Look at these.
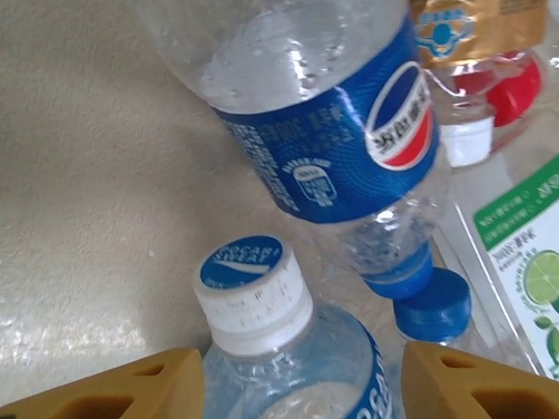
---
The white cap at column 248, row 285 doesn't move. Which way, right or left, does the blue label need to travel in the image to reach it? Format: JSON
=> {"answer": "left"}
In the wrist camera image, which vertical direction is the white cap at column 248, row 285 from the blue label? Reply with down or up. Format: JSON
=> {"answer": "down"}
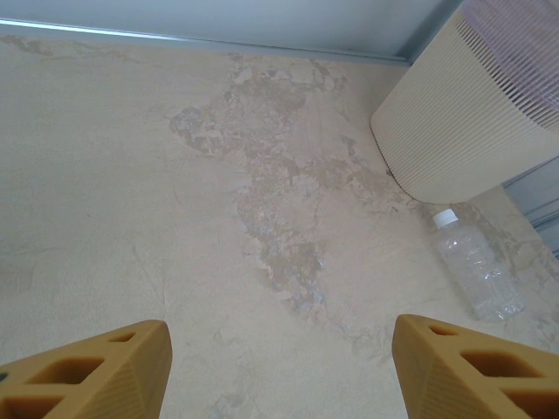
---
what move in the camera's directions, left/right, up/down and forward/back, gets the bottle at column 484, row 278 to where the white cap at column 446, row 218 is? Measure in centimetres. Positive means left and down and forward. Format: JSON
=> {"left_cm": 3.9, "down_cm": -8.3, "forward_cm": 2.9}
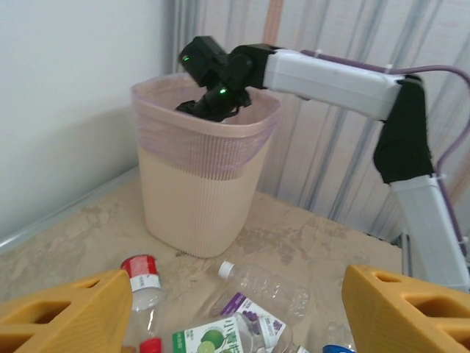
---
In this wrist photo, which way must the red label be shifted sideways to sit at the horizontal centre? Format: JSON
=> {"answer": "right"}
